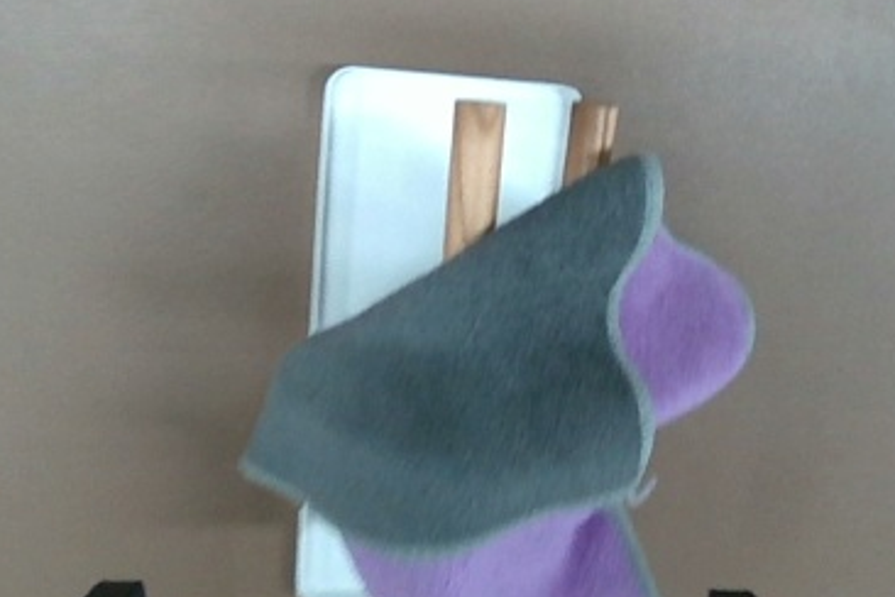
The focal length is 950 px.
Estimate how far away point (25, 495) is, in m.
0.39
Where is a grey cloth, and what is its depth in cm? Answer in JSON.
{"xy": [478, 402], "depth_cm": 28.3}
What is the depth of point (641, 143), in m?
0.41
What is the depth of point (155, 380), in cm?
39.3
